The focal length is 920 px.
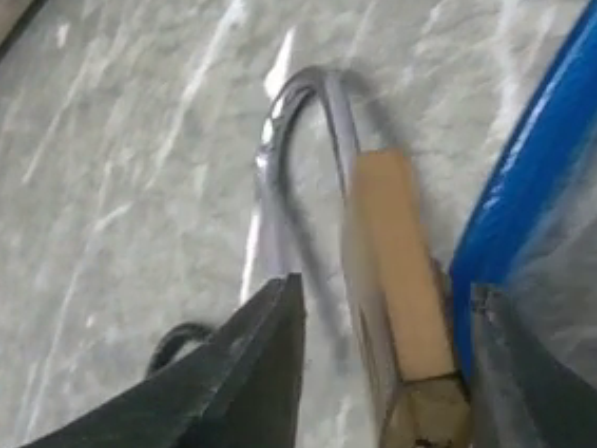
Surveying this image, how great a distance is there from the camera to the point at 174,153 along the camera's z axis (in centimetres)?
32.1

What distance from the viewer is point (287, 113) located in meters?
0.266

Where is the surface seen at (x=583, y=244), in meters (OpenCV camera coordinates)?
(0.057, 0.004, 0.178)

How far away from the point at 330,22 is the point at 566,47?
0.099m

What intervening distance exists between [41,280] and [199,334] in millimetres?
141

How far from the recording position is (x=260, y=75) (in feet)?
0.928

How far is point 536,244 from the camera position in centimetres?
18.8

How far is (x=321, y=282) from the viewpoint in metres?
0.246

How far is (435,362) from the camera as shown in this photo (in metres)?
0.152

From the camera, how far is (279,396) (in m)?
0.122

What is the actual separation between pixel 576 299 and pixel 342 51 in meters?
0.104

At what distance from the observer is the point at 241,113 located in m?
0.290

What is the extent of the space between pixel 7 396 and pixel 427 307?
1.000ft

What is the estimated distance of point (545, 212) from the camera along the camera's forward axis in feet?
0.610

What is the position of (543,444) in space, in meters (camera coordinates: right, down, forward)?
(0.022, 0.019, 0.080)

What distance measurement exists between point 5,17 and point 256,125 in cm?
21.2

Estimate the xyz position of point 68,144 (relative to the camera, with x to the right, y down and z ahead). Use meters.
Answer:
(-0.094, -0.034, 0.398)
